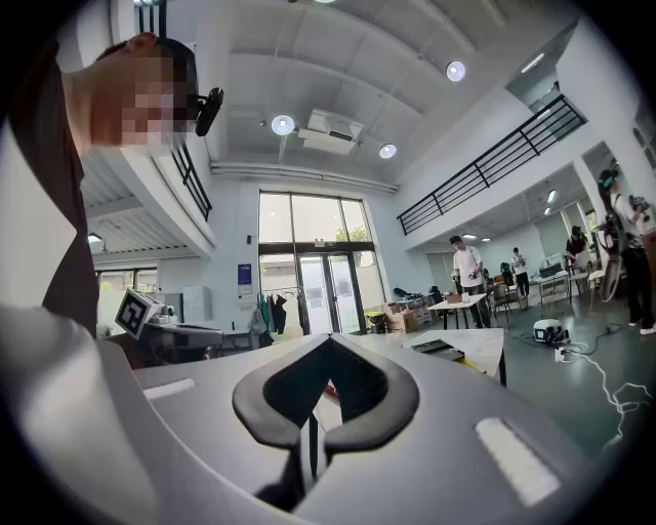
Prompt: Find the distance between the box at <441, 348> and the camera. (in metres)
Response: 0.64 m.

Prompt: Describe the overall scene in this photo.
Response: This is a bright, high-ceilinged workspace with white walls, tall glass doors and an upper level with black railings. Several people are standing around the room near tables and equipment, and one person is close to the camera on the left. A dark gripper is in the foreground, and cables lie on the greenish floor at the right.

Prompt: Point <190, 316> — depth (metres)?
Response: 2.15 m.

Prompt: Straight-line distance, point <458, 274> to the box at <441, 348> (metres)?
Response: 2.44 m.

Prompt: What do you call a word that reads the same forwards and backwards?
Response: A palindrome

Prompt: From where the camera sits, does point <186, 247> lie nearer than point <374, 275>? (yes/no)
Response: Yes.

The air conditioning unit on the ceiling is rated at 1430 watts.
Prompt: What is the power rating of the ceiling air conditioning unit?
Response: 1430 watts

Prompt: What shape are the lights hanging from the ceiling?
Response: The hanging ceiling lights look round.

